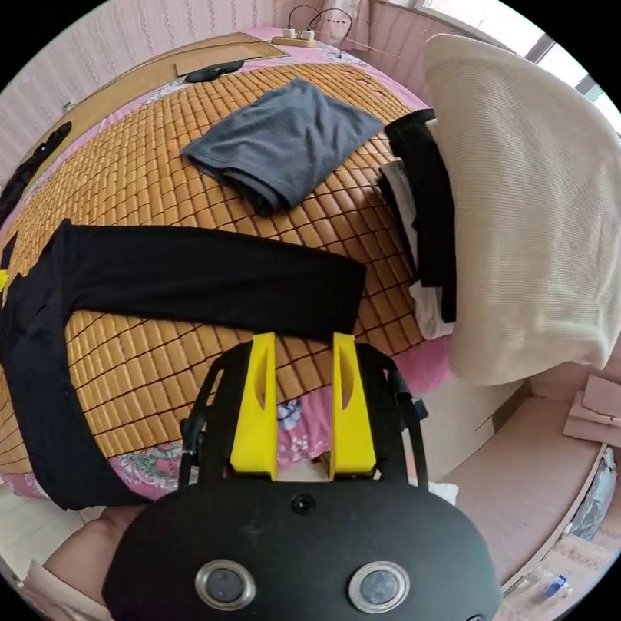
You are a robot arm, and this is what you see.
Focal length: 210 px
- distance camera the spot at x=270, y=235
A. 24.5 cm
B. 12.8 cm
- A. 24.5 cm
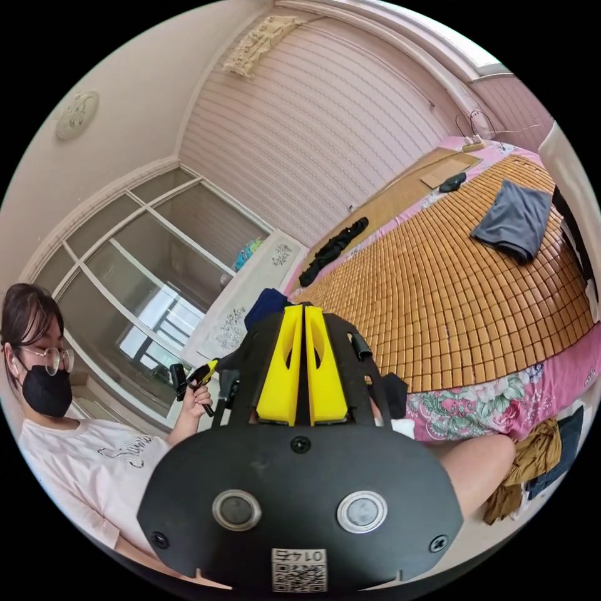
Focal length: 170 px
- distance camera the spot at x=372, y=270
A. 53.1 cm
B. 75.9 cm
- B. 75.9 cm
